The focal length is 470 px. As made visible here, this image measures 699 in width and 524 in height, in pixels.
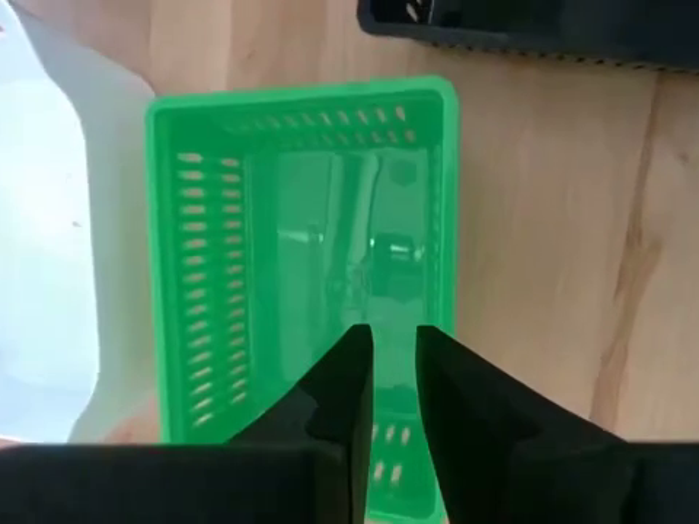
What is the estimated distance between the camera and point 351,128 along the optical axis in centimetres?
18.9

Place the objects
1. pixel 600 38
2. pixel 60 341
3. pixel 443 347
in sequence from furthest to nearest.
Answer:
1. pixel 60 341
2. pixel 600 38
3. pixel 443 347

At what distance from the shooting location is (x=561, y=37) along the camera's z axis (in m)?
0.19

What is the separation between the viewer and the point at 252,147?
21.7 cm

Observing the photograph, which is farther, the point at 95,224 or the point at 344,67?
the point at 344,67

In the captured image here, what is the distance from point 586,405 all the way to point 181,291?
0.18 m

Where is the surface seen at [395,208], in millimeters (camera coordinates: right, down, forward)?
(21, -24, 215)

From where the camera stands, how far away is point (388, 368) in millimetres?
227

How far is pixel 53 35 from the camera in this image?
0.18 meters

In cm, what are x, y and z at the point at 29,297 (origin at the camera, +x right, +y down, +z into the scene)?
(-18.8, 2.1, 27.5)

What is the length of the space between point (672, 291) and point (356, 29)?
0.580ft

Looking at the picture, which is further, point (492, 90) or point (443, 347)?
point (492, 90)

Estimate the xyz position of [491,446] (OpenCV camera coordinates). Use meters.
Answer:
(0.019, 0.024, 0.061)

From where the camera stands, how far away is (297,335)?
9.35 inches

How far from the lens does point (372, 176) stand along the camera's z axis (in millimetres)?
215

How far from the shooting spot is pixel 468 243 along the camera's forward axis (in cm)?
21.2

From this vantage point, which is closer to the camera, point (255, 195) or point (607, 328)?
point (607, 328)

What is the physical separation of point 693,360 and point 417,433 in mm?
120

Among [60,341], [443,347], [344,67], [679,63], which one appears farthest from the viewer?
[60,341]

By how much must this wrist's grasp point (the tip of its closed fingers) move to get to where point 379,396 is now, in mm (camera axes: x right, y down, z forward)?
(4, 45, 120)

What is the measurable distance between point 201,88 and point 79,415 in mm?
162

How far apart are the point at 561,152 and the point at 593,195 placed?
2.3cm

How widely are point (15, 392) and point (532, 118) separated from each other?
0.986 ft

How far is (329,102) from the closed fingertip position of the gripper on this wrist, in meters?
0.09

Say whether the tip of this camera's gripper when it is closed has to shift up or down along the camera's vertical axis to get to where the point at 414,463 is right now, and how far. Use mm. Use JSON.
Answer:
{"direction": "down", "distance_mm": 65}

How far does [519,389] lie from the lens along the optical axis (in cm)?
7.2

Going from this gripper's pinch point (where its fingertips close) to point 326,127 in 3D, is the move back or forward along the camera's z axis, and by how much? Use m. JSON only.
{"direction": "forward", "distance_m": 0.079}
